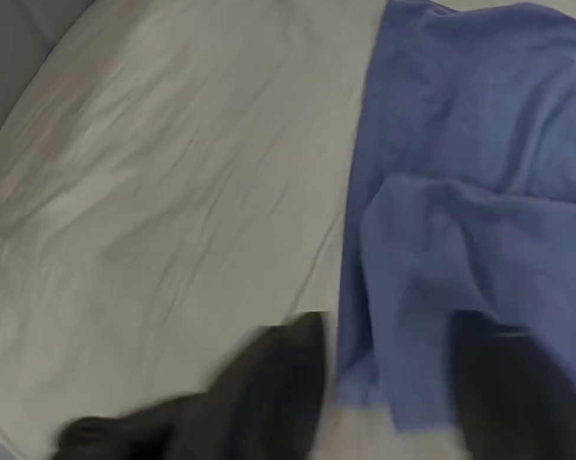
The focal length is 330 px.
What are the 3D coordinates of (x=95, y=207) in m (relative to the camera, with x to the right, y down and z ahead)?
(-0.169, -0.013, 0.267)

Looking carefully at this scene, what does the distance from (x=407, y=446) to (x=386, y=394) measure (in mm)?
34

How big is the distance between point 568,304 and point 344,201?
0.160 m

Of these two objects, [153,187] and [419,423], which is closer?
[419,423]

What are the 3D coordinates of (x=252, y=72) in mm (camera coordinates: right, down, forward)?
(-38, -138, 280)

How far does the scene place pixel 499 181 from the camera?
0.191 metres

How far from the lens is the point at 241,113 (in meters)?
0.264

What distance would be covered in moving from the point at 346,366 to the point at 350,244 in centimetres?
7.2

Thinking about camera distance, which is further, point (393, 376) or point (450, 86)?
point (450, 86)

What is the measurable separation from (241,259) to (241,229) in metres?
0.021

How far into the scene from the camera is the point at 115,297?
23.1cm

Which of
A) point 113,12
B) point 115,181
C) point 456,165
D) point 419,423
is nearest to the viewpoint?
point 419,423

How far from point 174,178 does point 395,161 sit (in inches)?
6.59

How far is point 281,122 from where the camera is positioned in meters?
0.250

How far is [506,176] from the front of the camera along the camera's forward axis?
191 millimetres

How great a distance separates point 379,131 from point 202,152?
13.7 centimetres

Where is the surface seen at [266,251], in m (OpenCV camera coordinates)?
(-0.014, 0.014, 0.216)

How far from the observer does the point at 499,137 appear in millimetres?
203

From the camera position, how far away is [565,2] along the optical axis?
23.7cm

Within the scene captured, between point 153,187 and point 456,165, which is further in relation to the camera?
point 153,187

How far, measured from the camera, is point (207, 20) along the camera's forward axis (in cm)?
33.3

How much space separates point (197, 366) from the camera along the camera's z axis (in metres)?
0.200

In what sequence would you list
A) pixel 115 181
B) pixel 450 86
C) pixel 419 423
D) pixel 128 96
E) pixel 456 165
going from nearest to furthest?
pixel 419 423
pixel 456 165
pixel 450 86
pixel 115 181
pixel 128 96
